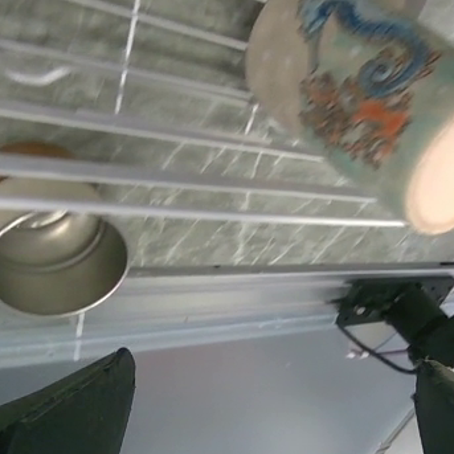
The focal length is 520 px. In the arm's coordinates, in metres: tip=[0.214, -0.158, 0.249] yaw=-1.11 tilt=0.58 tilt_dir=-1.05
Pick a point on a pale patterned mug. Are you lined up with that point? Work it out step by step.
Pale patterned mug: at (383, 95)
Going straight down, the gripper lands at: (54, 63)
Error right in the image ≈ 0.108 m
Error up in the image ≈ 0.016 m, ignoring height (the point only appears below the landing spot because of the viewpoint)
Image right, in the arm's axes = (cos(yaw), sin(yaw)) = (cos(-1.11), sin(-1.11)) = (0.445, -0.896)
Image up, in the arm's axes = (-sin(yaw), cos(yaw)) = (0.896, 0.445)
Move = error right × image right + error up × image up = 0.108 × (0.445, -0.896) + 0.016 × (0.896, 0.445) = (0.062, -0.090) m
Goal = tip + move = (0.214, -0.158) + (0.062, -0.090) = (0.276, -0.248) m
Distance to move = √(0.062² + (-0.090)²) = 0.109 m
Lined up (within 0.02 m)? 0.109 ≥ 0.02, so no
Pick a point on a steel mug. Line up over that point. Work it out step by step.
Steel mug: at (52, 256)
Going straight down, the gripper lands at: (54, 63)
Error right in the image ≈ -0.043 m
Error up in the image ≈ -0.106 m
Image right, in the arm's axes = (cos(yaw), sin(yaw)) = (cos(-1.11), sin(-1.11)) = (0.445, -0.896)
Image up, in the arm's axes = (-sin(yaw), cos(yaw)) = (0.896, 0.445)
Move = error right × image right + error up × image up = -0.043 × (0.445, -0.896) + (-0.106) × (0.896, 0.445) = (-0.114, -0.009) m
Goal = tip + move = (0.214, -0.158) + (-0.114, -0.009) = (0.100, -0.167) m
Distance to move = √((-0.114)² + (-0.009)²) = 0.114 m
Already lined up (within 0.02 m)? 0.114 ≥ 0.02, so no
